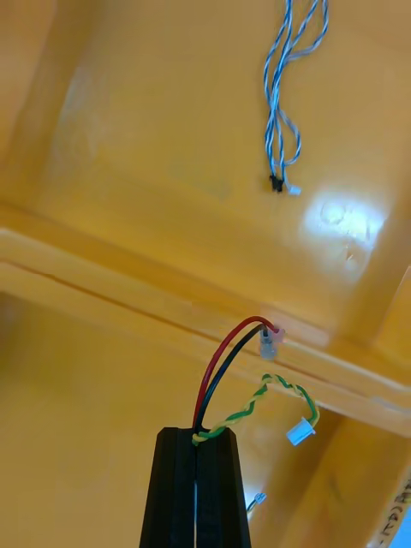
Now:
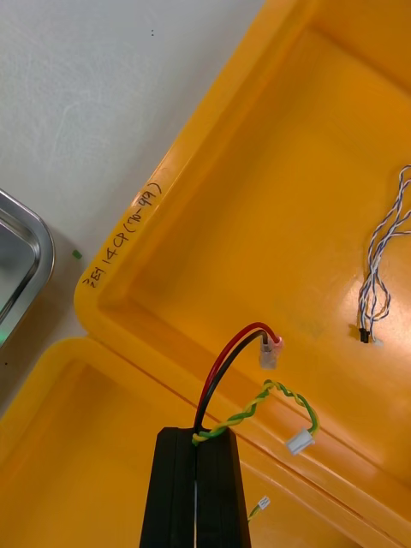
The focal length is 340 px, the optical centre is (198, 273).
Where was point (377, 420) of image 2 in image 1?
[308, 278]
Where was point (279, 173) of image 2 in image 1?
[140, 1]
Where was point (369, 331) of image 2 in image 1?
[282, 180]
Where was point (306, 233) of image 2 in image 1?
[188, 74]
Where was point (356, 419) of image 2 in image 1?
[286, 282]
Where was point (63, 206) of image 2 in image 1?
out of view
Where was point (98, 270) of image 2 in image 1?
out of view
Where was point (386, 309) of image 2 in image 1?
[296, 150]
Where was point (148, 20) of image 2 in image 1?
out of view
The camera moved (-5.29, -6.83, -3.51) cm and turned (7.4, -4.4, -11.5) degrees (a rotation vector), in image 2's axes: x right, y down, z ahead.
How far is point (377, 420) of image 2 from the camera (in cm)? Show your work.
Same point in image 1: (308, 278)
Lens distortion: small
With the camera's turn undone = (308, 278) rotated by (-7.4, 4.4, 11.5) degrees = (331, 348)
Disparity in y = 348 - 420 = -72 px
Pixels from centre = 348 - 273 = 75 px
Depth = (focal length * move down - pixels from centre * move ahead) / disparity = (340 * (-6.83) - 75 * (-3.51)) / (-72) = (-2322.2 - (-263.25)) / (-72) = -2058.95 / (-72) = 28.6 cm
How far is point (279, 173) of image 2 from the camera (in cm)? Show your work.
Same point in image 1: (140, 1)
Lens distortion: too large to triangulate
Depth: about 27.4 cm
